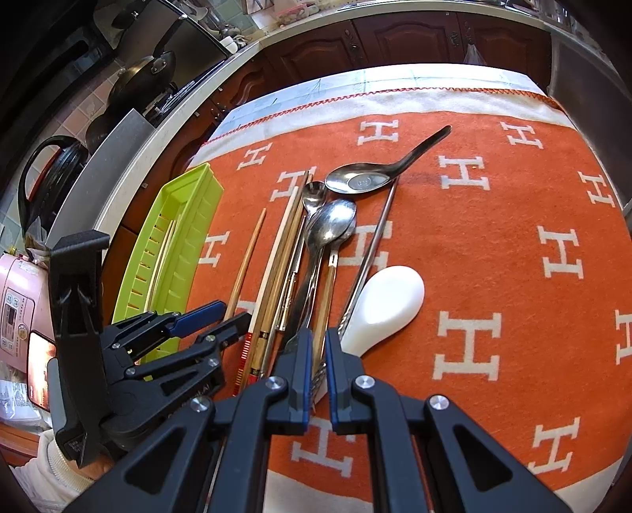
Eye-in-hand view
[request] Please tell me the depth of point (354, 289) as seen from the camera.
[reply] Around 16.6 centimetres.
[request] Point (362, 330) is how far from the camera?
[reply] Around 14.4 centimetres.
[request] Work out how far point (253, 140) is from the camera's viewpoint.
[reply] Around 33.0 centimetres.
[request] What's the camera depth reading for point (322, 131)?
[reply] Around 27.0 centimetres.
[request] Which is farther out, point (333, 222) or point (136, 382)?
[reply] Point (333, 222).
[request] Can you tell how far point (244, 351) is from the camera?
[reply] Around 18.7 centimetres.
